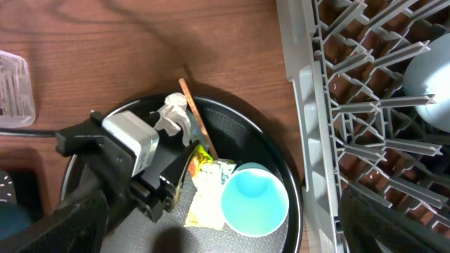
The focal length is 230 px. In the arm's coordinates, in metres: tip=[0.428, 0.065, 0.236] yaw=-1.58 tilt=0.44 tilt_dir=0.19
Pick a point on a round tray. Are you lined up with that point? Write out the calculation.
Round tray: pixel (244, 144)
Spot straight below the gripper: (239, 149)
Gap right in the picture: about 0.007 m
Gap up in the picture: about 0.008 m
Picture right, in the arm's axes = (cos(yaw), sin(yaw)) = (cos(-1.58), sin(-1.58)) = (-0.009, -1.000)
Picture up, in the arm's axes = (-sin(yaw), cos(yaw)) = (1.000, -0.009)
Move = gap right * picture right + gap up * picture up = 0.007 * (-0.009, -1.000) + 0.008 * (1.000, -0.009) = (0.008, -0.007) m
New position = tip + move = (0.428, 0.065) + (0.008, -0.007) = (0.436, 0.058) m
Length of the move = sqrt(0.008^2 + (-0.007)^2) = 0.011 m
Lined up (within 0.02 m)? 0.011 < 0.02, so yes
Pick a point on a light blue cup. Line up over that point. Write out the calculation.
Light blue cup: pixel (255, 199)
Spot straight below the gripper: (239, 149)
Gap right in the picture: about 0.024 m
Gap up in the picture: about -0.068 m
Picture right, in the arm's axes = (cos(yaw), sin(yaw)) = (cos(-1.58), sin(-1.58)) = (-0.009, -1.000)
Picture up, in the arm's axes = (-sin(yaw), cos(yaw)) = (1.000, -0.009)
Move = gap right * picture right + gap up * picture up = 0.024 * (-0.009, -1.000) + (-0.068) * (1.000, -0.009) = (-0.068, -0.023) m
New position = tip + move = (0.428, 0.065) + (-0.068, -0.023) = (0.360, 0.042) m
Length of the move = sqrt((-0.068)^2 + (-0.023)^2) = 0.072 m
Lined up to begin with (within 0.02 m)? 0.072 >= 0.02, so no
